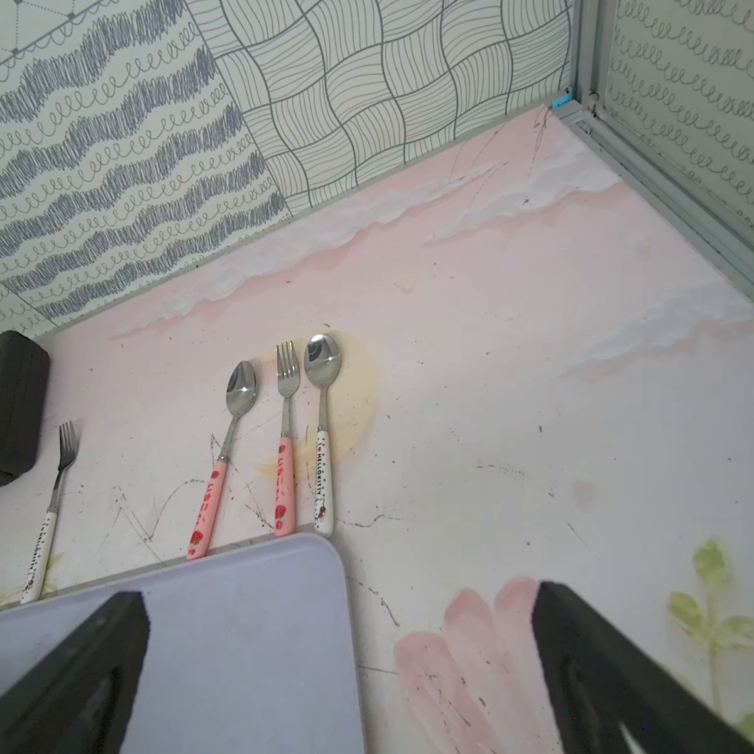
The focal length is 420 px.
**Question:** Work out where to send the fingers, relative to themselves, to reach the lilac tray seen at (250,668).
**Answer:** left 6 centimetres, down 21 centimetres and forward 11 centimetres

